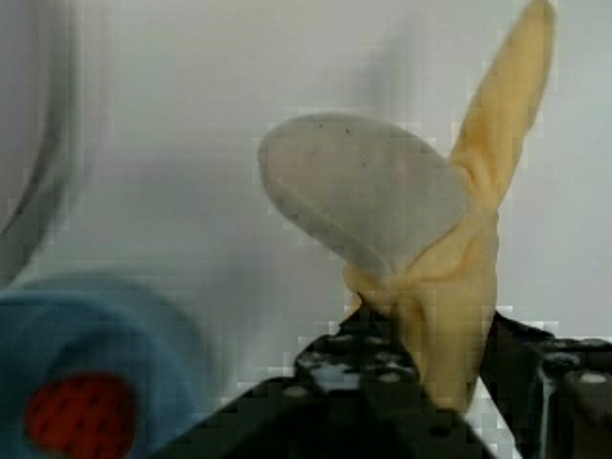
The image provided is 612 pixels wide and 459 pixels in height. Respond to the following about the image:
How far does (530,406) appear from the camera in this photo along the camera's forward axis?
0.130 metres

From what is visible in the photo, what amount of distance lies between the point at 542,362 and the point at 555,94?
15.4cm

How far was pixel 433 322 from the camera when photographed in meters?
0.150

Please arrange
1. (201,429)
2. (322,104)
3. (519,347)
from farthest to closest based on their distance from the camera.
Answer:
(322,104) → (519,347) → (201,429)

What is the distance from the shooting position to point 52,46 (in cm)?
25.2

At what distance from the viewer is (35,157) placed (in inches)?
9.88

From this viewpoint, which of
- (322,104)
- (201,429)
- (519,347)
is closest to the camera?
(201,429)

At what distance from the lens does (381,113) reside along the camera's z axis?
0.798 ft

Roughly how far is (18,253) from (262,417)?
7.77 inches

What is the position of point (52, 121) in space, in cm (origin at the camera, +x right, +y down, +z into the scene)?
(-10.7, -4.6, 25.1)

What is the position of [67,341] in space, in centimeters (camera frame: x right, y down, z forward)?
(-10.1, 4.8, 25.5)

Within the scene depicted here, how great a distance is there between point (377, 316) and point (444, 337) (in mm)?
18

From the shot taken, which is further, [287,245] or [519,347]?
[287,245]

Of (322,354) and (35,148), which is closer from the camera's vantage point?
(322,354)

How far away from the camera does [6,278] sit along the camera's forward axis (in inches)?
10.17

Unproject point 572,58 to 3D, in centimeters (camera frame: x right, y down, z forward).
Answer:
(11.0, -7.0, 24.2)

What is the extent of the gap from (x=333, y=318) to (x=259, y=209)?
0.055 meters

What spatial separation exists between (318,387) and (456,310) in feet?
0.176

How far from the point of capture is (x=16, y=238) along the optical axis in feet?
0.840

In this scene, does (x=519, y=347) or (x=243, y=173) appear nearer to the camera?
(x=519, y=347)

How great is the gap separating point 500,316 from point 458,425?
0.072 m

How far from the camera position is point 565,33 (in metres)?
0.242

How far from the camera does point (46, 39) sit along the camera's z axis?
0.252 m
